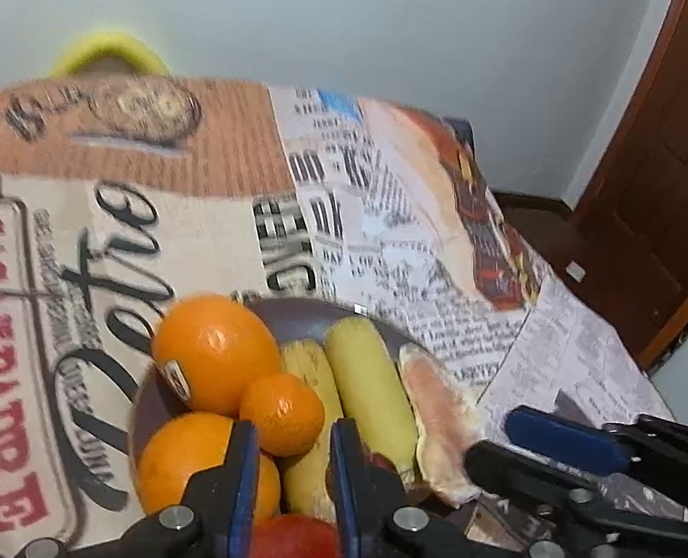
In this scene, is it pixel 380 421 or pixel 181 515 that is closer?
pixel 181 515

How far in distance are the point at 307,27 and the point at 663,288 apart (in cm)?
175.8

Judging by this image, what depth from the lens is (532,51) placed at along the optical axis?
144.8 centimetres

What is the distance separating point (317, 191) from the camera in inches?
16.19

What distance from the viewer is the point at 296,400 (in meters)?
0.181

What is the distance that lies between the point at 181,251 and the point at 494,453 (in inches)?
10.84

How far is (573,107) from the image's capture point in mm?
1725

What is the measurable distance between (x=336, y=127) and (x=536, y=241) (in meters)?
1.612

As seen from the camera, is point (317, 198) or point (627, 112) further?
point (627, 112)

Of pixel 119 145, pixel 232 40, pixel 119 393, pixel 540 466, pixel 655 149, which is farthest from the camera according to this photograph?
pixel 655 149

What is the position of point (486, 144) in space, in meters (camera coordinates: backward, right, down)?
(-1.700, 0.583, -0.554)

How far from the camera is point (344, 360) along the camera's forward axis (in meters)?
0.249

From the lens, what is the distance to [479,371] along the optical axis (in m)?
0.313

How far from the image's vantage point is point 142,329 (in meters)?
0.261

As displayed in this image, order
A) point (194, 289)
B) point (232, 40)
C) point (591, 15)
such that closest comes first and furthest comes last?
1. point (194, 289)
2. point (232, 40)
3. point (591, 15)

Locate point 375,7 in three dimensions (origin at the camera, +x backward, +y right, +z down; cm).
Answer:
(-116.3, 11.4, -81.8)

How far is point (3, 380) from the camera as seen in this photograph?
19.9 cm

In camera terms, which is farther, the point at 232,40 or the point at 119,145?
the point at 232,40

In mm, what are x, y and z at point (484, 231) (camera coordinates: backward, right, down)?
(-476, 156, -54)

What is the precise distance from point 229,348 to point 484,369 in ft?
0.660

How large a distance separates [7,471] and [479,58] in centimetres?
166.5

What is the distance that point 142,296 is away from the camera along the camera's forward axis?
0.285 m

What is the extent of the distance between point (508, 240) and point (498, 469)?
388mm
